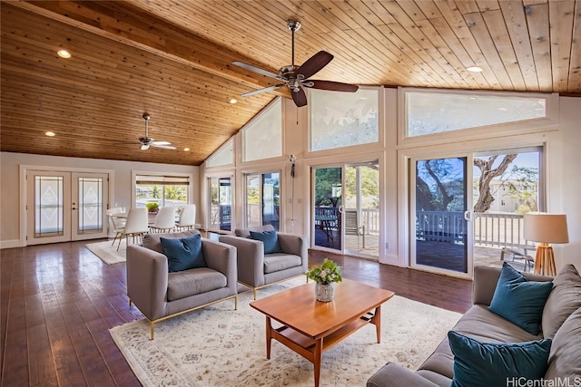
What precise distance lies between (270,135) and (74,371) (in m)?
6.08

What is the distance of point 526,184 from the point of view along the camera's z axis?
518 centimetres

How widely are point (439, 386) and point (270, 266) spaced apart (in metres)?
2.49

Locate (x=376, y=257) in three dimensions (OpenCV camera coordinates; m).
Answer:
(1.67, 1.26, 5.37)

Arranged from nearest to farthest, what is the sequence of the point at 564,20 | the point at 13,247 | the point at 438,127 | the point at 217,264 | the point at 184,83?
the point at 564,20 < the point at 217,264 < the point at 438,127 < the point at 184,83 < the point at 13,247

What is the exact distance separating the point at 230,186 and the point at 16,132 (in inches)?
195

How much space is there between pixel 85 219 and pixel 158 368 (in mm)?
7348

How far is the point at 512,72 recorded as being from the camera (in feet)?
10.1

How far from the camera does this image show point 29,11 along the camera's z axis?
3494 mm

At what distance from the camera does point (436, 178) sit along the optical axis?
4.57m

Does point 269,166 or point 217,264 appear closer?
point 217,264

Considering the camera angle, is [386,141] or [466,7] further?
[386,141]

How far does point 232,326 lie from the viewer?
8.84 ft

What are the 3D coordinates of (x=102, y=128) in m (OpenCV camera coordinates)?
(-4.27, -1.48, 6.24)

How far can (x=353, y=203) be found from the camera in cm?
583

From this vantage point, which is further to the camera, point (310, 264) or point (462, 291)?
point (310, 264)

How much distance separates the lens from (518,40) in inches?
92.4

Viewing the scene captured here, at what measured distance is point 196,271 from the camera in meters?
3.02

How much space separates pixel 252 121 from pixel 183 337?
20.3ft

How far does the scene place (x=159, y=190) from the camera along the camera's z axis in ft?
30.9

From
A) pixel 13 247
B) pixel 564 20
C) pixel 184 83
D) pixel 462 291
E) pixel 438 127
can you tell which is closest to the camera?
pixel 564 20

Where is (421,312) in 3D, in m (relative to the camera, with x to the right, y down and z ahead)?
(1.42, 1.29, 2.98)

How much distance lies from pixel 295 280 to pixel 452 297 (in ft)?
6.76
